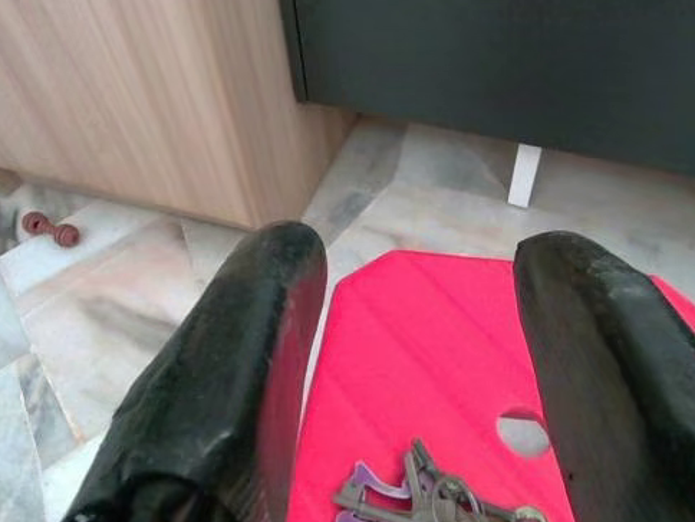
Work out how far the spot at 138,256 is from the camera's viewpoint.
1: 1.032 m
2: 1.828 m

1

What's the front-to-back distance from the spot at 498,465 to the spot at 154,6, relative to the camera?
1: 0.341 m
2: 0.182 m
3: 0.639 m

1

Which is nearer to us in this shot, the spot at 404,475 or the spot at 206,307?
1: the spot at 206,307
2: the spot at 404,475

1

